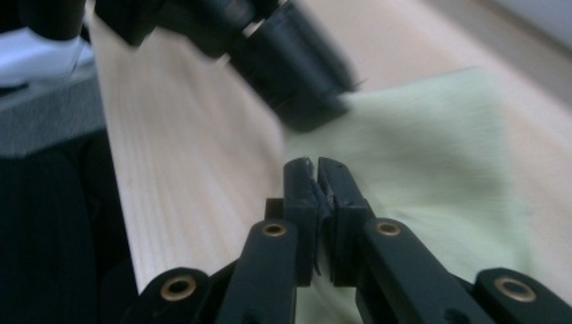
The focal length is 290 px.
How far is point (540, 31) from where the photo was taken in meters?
0.168

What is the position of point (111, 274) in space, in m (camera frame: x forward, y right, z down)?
(0.194, -0.116, 0.075)

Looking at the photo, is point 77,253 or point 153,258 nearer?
point 153,258

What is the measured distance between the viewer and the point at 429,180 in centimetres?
9.9

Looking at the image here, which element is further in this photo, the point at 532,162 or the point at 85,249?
the point at 85,249

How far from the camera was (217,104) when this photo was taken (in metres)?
0.158

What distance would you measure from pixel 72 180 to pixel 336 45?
8.57 inches

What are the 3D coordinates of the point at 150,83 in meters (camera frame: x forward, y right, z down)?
(0.170, -0.078, -0.046)

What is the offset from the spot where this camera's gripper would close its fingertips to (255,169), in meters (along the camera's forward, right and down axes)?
(0.024, -0.023, -0.003)

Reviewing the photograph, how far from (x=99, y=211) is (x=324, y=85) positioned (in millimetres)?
201

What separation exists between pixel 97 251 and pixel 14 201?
2.54 inches

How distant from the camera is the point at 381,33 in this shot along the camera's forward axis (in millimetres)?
180

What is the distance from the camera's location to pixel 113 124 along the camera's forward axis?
15.5 cm

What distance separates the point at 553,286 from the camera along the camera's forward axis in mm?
105

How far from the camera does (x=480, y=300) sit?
2.03 inches

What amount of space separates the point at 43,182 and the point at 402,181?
0.248m

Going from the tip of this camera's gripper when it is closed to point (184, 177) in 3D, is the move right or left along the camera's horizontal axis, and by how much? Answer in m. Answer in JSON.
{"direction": "left", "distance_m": 0.056}

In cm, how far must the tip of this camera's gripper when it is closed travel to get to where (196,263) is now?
5.6

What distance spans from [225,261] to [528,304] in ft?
0.310

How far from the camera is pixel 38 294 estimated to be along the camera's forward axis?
0.566 feet

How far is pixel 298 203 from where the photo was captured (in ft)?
0.233

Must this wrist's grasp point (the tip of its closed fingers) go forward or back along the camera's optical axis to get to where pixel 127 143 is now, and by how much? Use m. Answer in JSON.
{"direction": "forward", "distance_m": 0.036}

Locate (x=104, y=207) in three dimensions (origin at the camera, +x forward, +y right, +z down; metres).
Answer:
(0.217, -0.135, 0.034)

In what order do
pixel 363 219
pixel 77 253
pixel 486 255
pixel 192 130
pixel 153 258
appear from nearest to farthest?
pixel 363 219
pixel 486 255
pixel 153 258
pixel 192 130
pixel 77 253

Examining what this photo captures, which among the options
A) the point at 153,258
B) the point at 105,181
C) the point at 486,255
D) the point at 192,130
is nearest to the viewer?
the point at 486,255

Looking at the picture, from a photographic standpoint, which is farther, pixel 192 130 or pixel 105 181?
pixel 105 181
